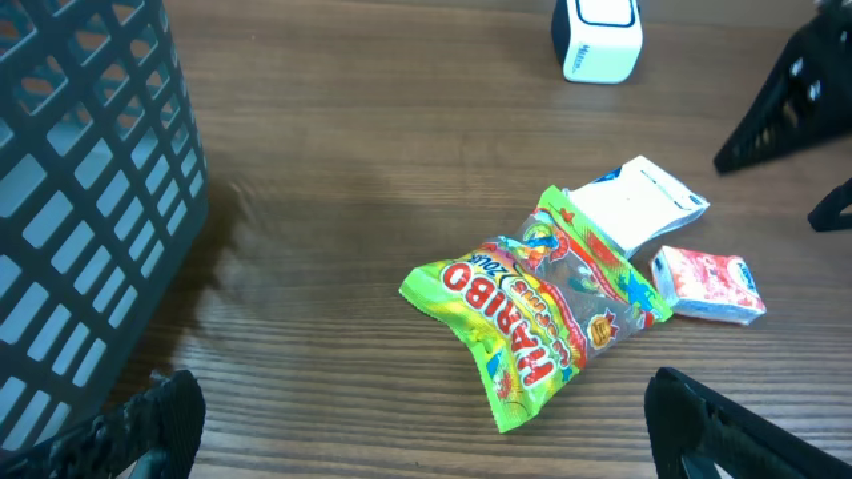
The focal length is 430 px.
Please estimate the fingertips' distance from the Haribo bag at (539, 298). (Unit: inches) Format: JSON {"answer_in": 8.5}
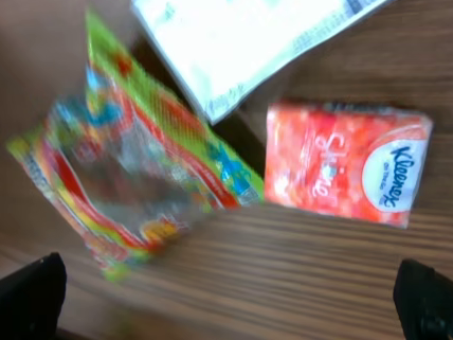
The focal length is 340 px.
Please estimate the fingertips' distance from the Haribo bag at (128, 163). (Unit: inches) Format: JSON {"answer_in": 5.5}
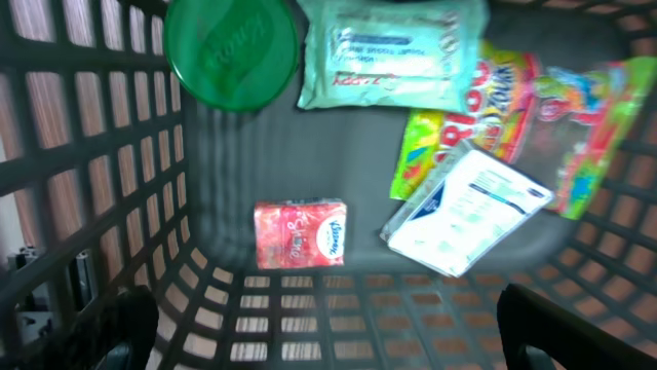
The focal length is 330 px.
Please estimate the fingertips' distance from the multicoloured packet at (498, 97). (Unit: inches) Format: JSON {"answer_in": 8.6}
